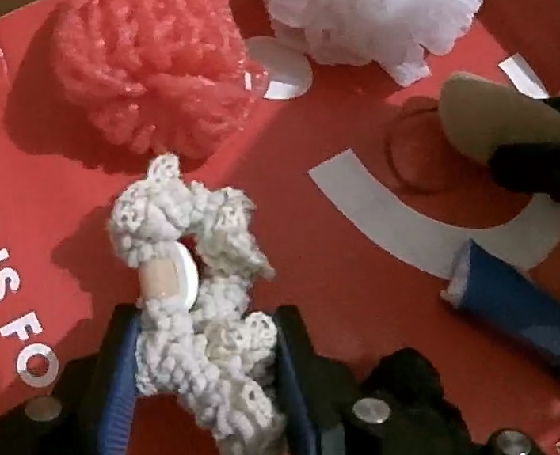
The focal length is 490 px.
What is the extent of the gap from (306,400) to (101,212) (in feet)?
0.296

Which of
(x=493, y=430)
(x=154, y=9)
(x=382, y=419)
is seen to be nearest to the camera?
(x=382, y=419)

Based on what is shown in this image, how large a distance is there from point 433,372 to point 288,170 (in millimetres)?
78

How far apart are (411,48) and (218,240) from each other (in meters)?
0.101

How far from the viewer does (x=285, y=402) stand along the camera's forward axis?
0.096 meters

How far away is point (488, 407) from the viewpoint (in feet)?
0.469

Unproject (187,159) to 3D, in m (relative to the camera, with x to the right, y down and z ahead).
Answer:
(-0.029, -0.021, 0.150)

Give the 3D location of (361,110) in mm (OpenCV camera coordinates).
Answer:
(31, -42, 173)

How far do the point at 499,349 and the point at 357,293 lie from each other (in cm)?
5.6

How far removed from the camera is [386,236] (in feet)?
0.513

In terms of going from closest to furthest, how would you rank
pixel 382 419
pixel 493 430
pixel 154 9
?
pixel 382 419
pixel 154 9
pixel 493 430

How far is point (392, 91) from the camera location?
0.590 ft

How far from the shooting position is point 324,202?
6.18 inches

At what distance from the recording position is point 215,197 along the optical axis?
0.121 metres

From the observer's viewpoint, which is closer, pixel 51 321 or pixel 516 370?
pixel 51 321

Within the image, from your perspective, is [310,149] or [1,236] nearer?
[1,236]

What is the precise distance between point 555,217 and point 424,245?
0.223 ft

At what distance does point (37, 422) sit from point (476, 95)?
6.27 inches

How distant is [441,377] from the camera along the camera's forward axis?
0.144 metres

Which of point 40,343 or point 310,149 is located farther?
point 310,149

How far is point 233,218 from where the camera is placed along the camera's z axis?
4.64 inches

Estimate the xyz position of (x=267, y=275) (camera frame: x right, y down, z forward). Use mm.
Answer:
(-3, 12, 124)

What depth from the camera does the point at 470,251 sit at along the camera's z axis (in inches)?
6.03
